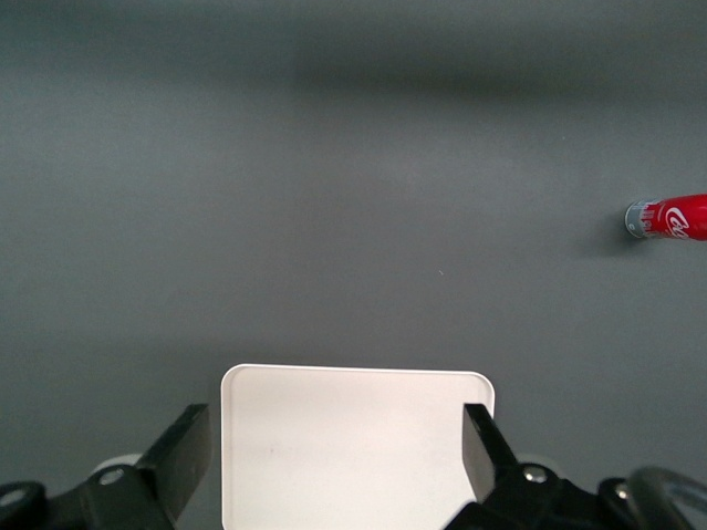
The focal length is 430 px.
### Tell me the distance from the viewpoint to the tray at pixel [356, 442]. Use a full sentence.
In camera coordinates, the tray at pixel [356, 442] has a depth of 59.9 centimetres.

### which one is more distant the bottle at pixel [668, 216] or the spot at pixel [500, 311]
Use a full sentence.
In terms of distance to the camera, between the bottle at pixel [668, 216] and the spot at pixel [500, 311] the larger belongs to the spot at pixel [500, 311].

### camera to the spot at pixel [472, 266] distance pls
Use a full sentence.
The z-distance from the camera to the spot at pixel [472, 266] is 57.7 centimetres.

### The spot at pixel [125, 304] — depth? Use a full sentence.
From the lens, the spot at pixel [125, 304] is about 59.0 centimetres away.

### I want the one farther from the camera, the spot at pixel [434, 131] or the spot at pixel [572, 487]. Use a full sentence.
In this photo, of the spot at pixel [434, 131] and the spot at pixel [572, 487], the more distant one is the spot at pixel [434, 131].

